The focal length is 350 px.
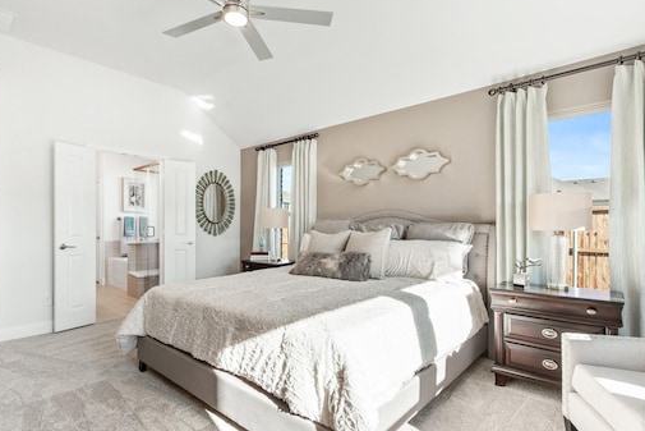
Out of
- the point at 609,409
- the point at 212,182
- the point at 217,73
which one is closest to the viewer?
the point at 609,409

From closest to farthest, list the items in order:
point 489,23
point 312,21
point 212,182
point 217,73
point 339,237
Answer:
point 312,21
point 489,23
point 339,237
point 217,73
point 212,182

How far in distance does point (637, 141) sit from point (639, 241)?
0.69 metres

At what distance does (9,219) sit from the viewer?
11.6 ft

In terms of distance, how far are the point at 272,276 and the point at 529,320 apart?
198cm

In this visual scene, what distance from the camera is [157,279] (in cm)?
519

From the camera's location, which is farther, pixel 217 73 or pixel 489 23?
pixel 217 73

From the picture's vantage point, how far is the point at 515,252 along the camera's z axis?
3067 mm

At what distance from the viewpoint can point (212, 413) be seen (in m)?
2.15

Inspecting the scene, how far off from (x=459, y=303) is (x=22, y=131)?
456 centimetres

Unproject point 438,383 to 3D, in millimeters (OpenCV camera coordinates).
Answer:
(727, 1055, 2259)

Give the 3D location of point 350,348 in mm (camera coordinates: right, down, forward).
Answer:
(122, 593, 1583)

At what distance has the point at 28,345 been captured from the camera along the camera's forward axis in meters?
3.28

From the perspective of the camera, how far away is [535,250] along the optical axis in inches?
118

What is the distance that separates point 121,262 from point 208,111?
3290 millimetres

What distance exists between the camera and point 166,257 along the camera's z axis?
474 cm

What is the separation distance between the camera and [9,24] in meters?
3.24

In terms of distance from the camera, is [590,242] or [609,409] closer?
[609,409]

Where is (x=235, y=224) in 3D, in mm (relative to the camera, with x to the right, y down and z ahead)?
(-1456, 148, 5791)

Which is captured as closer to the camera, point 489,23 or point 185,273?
point 489,23

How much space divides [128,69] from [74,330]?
10.3 feet

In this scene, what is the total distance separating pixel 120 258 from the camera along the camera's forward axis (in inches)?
251

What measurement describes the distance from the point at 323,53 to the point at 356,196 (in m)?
1.65
